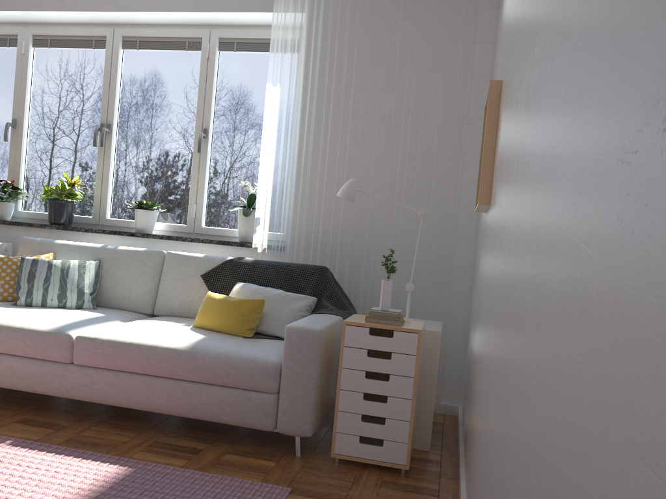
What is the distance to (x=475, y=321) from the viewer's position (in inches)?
107

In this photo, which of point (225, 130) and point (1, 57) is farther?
point (1, 57)

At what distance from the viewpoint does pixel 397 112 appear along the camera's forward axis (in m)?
3.51

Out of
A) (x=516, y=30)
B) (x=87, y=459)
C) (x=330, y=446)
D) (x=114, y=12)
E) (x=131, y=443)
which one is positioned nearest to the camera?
(x=516, y=30)

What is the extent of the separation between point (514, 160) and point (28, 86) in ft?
13.8

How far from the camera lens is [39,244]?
375cm

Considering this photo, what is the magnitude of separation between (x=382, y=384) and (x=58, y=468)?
1342mm

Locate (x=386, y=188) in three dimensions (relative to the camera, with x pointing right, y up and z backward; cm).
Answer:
(33, 44, -354)

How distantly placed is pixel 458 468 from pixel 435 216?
58.2 inches

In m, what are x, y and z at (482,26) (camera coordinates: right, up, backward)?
(0.91, 1.41, -3.48)

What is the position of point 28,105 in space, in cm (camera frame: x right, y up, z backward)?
(-234, 118, -443)

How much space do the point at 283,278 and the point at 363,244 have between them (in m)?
0.55

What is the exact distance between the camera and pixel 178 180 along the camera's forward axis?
13.7 feet

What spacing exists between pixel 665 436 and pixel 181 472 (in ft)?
7.44

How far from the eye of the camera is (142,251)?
3.61 metres

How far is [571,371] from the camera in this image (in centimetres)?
58

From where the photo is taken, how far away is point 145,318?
3.49m

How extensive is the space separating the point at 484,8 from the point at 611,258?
11.3ft

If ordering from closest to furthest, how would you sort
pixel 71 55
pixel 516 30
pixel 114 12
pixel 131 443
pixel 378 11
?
pixel 516 30 → pixel 131 443 → pixel 378 11 → pixel 114 12 → pixel 71 55

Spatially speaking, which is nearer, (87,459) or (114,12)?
(87,459)

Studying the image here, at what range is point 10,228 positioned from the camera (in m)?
4.18

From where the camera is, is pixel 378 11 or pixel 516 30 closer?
pixel 516 30

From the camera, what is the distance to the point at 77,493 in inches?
80.8
